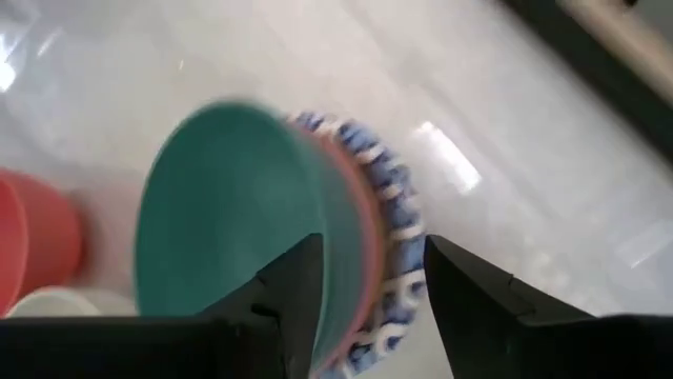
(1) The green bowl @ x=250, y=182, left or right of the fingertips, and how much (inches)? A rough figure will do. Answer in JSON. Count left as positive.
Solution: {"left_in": 3}
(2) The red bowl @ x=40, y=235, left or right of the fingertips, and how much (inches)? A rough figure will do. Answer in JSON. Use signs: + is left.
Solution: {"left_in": 11}
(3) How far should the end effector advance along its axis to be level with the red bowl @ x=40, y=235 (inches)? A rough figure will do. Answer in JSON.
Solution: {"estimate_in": 7}
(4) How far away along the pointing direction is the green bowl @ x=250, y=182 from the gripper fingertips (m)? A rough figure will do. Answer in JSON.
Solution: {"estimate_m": 0.10}
